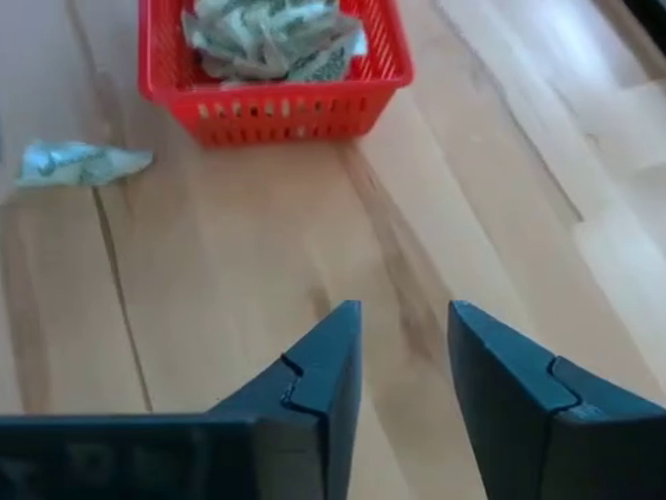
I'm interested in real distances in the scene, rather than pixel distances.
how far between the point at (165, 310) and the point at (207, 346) Roughly 1.0 inches in a straight line.
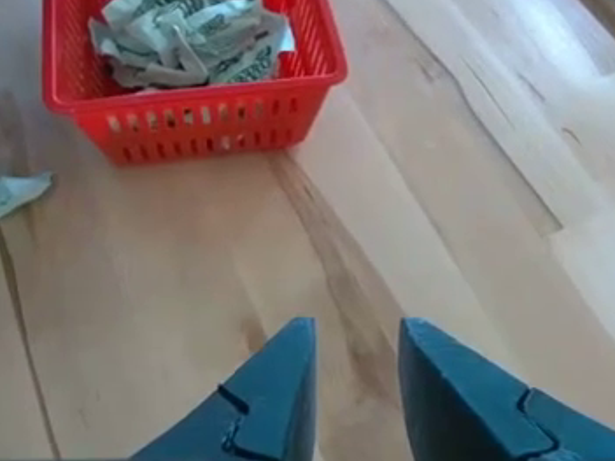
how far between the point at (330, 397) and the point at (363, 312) Roughly 1.5 inches in a straight line.
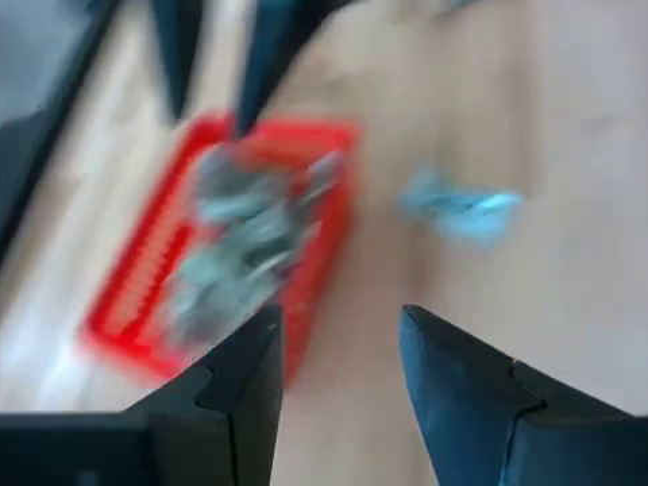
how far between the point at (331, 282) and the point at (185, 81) Roughly 5.1 inches in a straight line.
